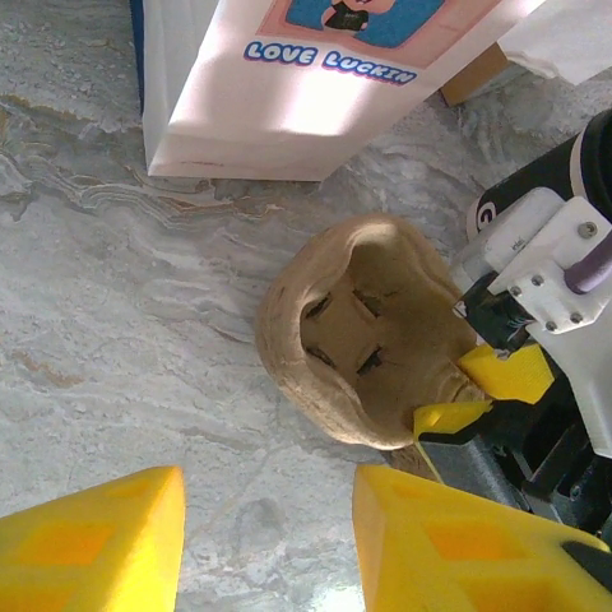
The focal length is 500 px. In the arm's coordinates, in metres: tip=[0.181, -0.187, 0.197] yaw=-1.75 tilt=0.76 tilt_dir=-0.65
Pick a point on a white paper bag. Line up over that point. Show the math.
White paper bag: pixel (264, 88)
Going straight down, the gripper lands at: (126, 445)
Gap right in the image ≈ 0.035 m
Gap up in the image ≈ 0.152 m
Image right, in the arm's axes = (cos(yaw), sin(yaw)) = (cos(-1.75), sin(-1.75)) = (-0.178, -0.984)
Image up, in the arm's axes = (-sin(yaw), cos(yaw)) = (0.984, -0.178)
Move = gap right × image right + gap up × image up = 0.035 × (-0.178, -0.984) + 0.152 × (0.984, -0.178) = (0.143, -0.061) m
Target = tip + move = (0.181, -0.187) + (0.143, -0.061) = (0.324, -0.248) m
Distance to move = √(0.143² + (-0.061)²) = 0.155 m
Lined up to begin with (within 0.02 m)? 0.155 ≥ 0.02, so no
